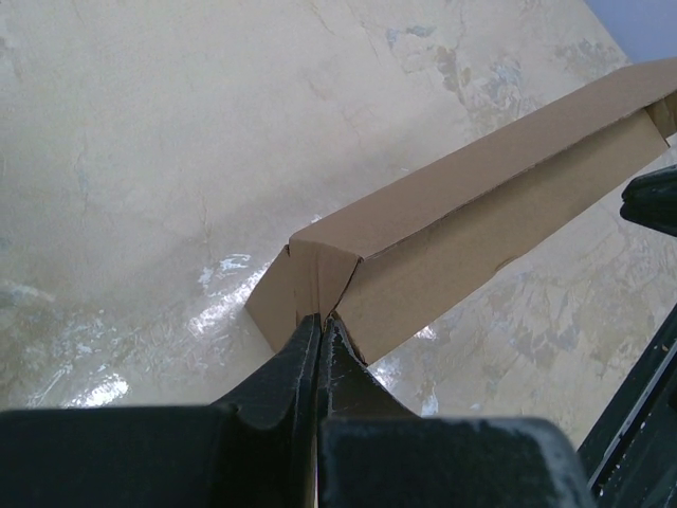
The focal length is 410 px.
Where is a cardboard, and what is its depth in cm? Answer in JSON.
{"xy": [523, 166], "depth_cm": 18.1}
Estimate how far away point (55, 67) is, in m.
0.33
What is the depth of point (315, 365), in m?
0.10
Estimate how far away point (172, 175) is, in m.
0.34
